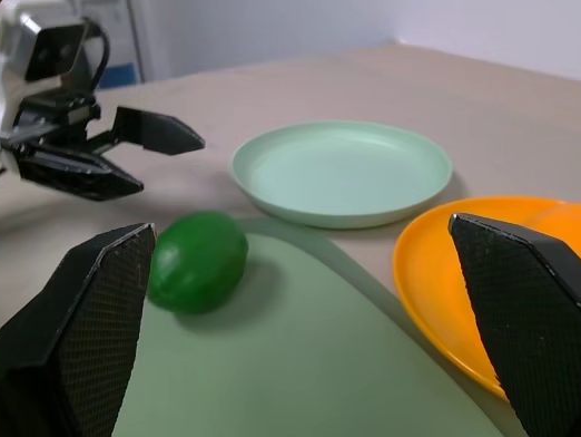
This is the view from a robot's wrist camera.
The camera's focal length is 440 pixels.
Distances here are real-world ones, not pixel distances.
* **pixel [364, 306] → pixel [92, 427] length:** 214 millimeters
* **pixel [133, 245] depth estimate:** 86 millimeters
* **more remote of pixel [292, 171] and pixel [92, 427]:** Pixel [292, 171]
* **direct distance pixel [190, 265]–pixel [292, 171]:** 204 millimeters
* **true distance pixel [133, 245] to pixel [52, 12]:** 238 millimeters
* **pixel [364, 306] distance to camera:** 266 millimeters
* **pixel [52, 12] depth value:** 251 millimeters
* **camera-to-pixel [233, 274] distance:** 248 millimeters
